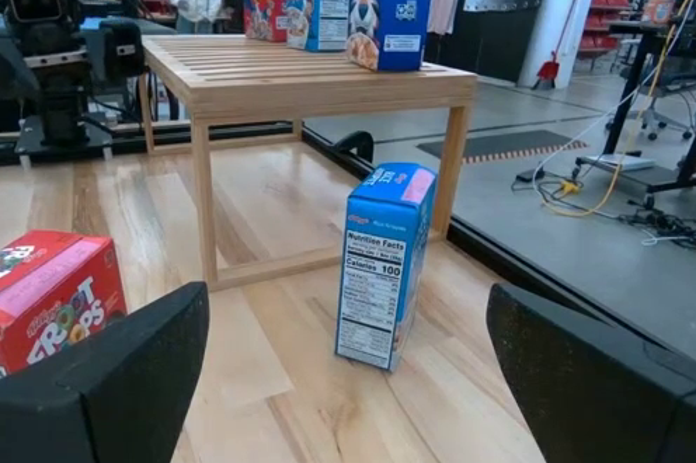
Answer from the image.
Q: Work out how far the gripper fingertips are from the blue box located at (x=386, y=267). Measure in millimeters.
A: 167 millimeters
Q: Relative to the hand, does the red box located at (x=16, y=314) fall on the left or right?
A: Left
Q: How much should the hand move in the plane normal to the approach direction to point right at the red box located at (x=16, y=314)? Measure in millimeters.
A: Left by 114 millimeters, then down by 30 millimeters
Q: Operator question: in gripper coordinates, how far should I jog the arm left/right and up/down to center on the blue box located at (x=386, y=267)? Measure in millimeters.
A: Right by 37 millimeters, then down by 62 millimeters
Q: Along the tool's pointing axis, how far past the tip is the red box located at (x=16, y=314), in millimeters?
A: 44 millimeters
